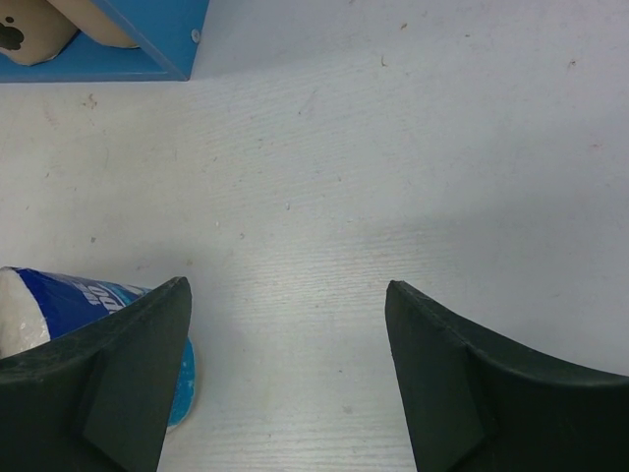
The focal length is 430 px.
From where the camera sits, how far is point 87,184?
0.34m

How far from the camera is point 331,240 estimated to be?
0.898 feet

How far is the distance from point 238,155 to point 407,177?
0.12 meters

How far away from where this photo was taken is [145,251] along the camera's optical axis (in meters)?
0.31

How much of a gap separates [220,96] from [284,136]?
0.219ft

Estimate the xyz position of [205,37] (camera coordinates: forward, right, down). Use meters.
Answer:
(0.340, -0.088, -0.161)

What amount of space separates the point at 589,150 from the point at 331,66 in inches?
6.64

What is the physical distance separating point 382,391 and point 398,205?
0.11m

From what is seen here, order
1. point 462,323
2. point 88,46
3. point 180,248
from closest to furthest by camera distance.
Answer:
point 462,323 < point 180,248 < point 88,46

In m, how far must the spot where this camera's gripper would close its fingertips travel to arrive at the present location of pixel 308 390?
0.13

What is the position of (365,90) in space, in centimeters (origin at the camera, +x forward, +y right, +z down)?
(28.9, 3.4, -9.8)

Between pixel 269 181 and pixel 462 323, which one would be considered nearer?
pixel 462 323

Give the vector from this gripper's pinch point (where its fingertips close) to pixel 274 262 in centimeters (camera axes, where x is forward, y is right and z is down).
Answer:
(13.3, -1.7, -0.1)

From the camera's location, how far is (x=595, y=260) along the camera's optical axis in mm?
229

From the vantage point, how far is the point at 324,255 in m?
0.27

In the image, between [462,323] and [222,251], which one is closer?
[462,323]

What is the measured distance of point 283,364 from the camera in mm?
265

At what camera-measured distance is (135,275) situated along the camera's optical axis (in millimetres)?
312

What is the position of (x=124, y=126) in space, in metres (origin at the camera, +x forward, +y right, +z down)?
(0.346, -0.158, -0.091)

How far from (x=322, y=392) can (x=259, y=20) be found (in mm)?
275

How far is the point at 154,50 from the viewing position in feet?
0.98

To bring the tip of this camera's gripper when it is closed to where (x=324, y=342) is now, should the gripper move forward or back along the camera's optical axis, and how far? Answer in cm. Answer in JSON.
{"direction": "forward", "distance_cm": 11.2}

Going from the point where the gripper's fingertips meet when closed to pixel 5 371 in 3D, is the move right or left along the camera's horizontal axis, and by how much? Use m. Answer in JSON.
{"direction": "left", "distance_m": 0.042}

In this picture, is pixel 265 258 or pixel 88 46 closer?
pixel 265 258

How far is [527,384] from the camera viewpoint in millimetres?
62

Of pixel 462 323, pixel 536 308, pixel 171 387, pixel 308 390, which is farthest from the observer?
pixel 308 390

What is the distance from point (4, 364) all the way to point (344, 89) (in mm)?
264
